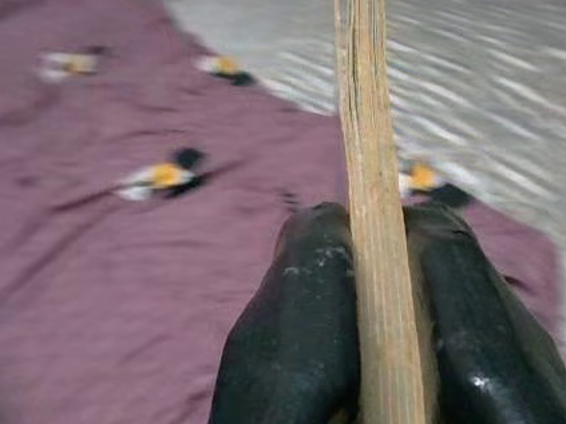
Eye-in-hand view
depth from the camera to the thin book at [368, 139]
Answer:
Somewhere near 96 mm.
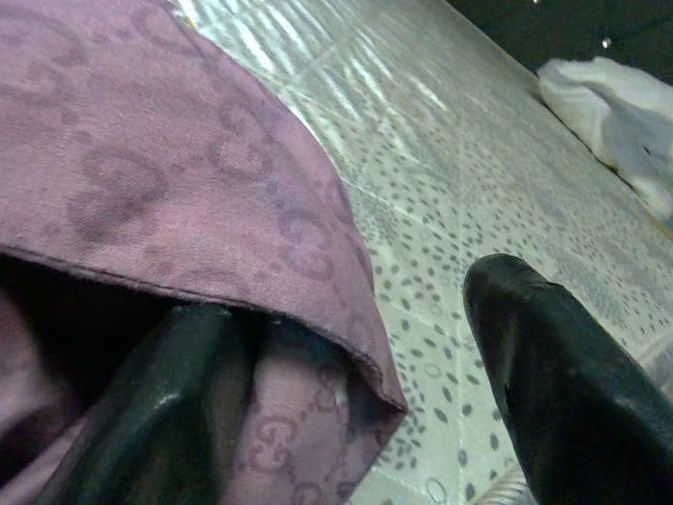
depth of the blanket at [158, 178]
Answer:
Somewhere near 79 mm.
